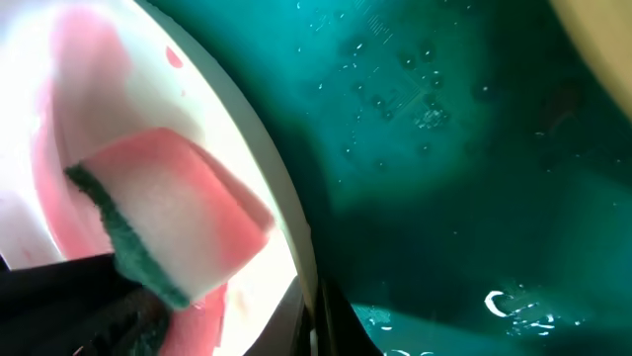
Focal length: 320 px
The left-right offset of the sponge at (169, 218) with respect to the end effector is 4.0 cm left.
